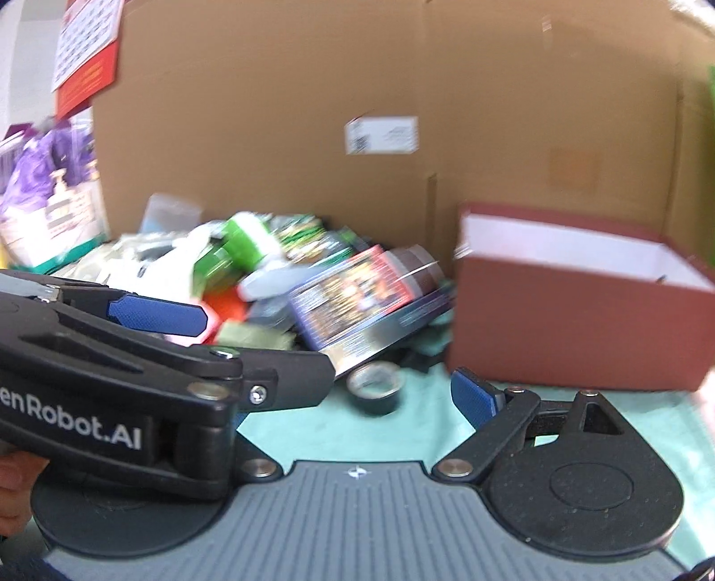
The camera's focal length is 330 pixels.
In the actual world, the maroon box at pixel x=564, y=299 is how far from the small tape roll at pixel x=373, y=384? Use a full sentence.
The small tape roll at pixel x=373, y=384 lies at a distance from the maroon box at pixel x=564, y=299 of about 147 millimeters.
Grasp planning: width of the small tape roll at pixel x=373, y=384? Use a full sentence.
The real width of the small tape roll at pixel x=373, y=384 is roughly 37 millimeters.
